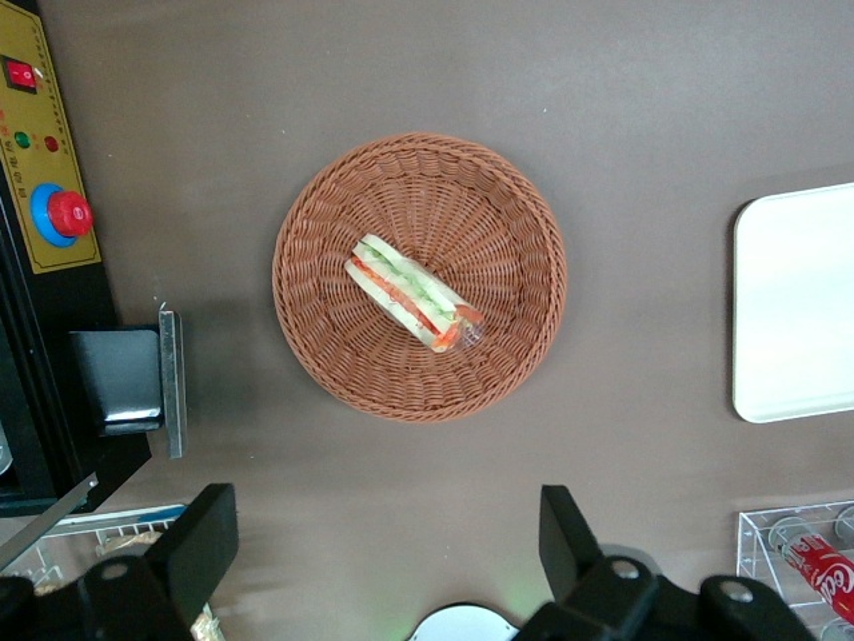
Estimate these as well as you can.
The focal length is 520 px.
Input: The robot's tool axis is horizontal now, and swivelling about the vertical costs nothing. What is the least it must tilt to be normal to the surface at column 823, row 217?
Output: About 89 degrees.
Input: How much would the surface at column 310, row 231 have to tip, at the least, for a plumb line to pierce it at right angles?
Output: About 61 degrees.
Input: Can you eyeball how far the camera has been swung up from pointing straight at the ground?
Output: About 16 degrees.
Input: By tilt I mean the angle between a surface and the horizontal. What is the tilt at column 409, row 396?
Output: About 54 degrees.
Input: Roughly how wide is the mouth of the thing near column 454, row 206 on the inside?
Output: About 27 centimeters.
